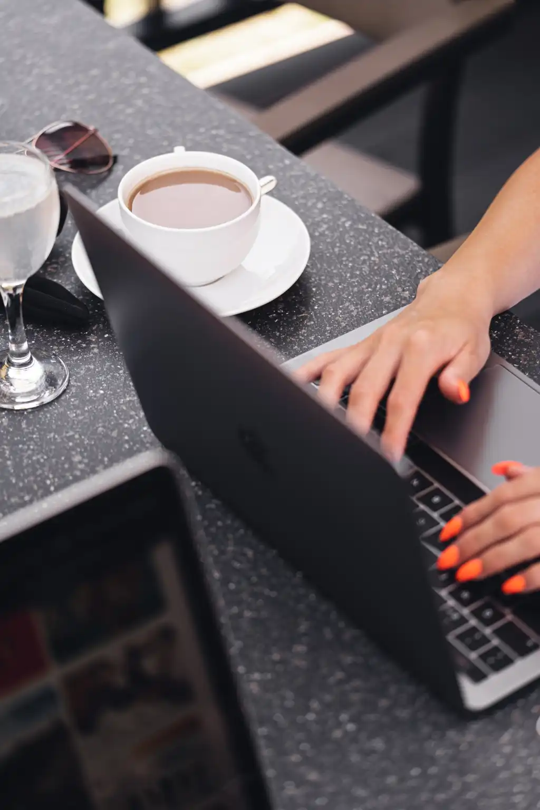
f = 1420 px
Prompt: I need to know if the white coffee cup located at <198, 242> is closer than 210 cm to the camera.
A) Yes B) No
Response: A

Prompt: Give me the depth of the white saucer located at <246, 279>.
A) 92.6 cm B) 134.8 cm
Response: A

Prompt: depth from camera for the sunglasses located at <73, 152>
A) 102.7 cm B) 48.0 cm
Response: A

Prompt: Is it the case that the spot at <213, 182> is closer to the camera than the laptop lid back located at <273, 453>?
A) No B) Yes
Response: A

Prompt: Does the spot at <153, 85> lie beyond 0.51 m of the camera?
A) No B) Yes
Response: B

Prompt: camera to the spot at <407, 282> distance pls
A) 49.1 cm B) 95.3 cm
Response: B

